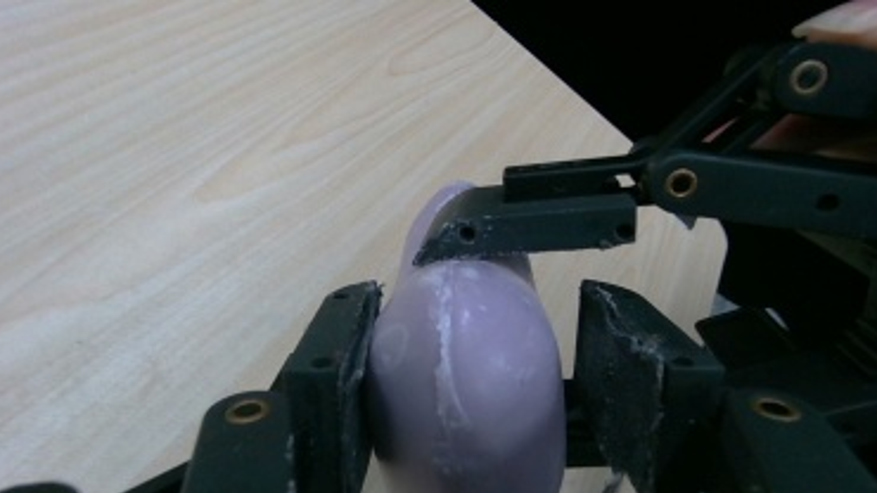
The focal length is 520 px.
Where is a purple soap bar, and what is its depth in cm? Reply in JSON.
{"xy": [463, 382], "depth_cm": 7.1}
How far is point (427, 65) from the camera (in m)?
0.334
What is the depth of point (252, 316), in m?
0.206
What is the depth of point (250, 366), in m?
0.196
